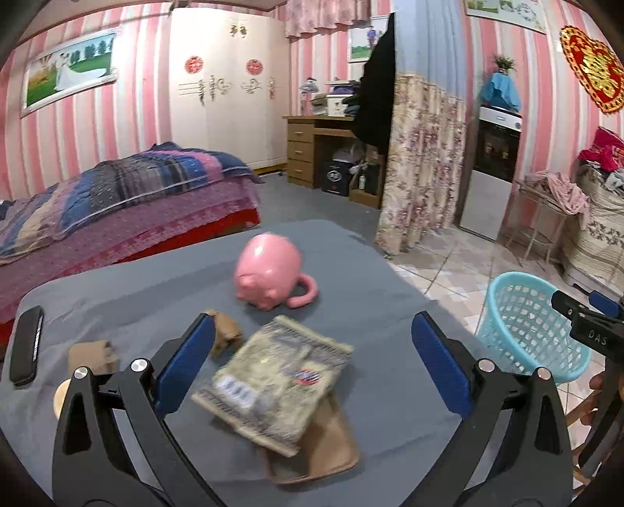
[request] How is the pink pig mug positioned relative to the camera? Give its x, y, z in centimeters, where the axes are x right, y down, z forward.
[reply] -4.9, 2.8, 26.3
